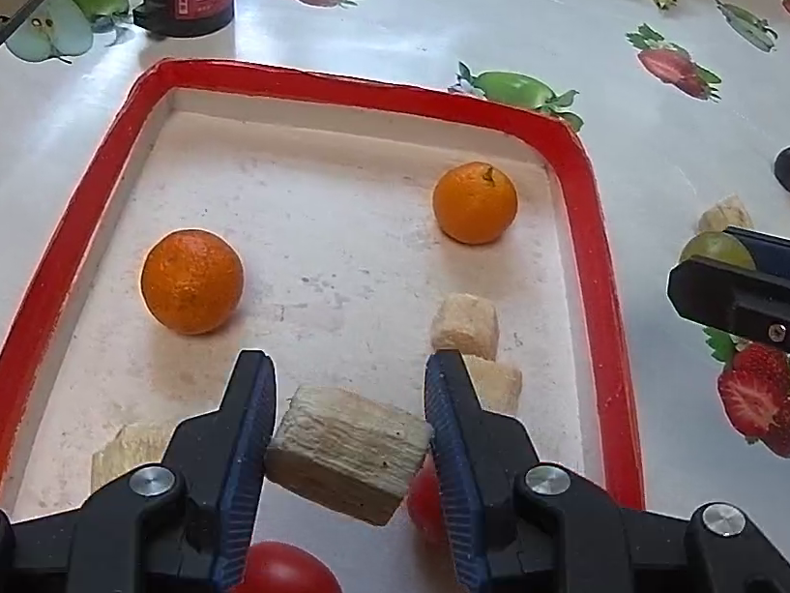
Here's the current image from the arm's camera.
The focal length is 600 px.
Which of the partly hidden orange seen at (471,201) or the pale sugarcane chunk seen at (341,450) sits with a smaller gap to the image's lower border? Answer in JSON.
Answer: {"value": "the pale sugarcane chunk"}
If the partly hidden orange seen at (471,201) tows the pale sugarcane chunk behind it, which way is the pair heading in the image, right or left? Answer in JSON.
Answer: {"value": "right"}
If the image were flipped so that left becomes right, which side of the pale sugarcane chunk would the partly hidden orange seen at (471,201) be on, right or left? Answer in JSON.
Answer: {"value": "left"}
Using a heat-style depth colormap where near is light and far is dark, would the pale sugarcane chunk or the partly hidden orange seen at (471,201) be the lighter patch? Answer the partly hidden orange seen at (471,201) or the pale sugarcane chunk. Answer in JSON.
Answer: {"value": "the pale sugarcane chunk"}
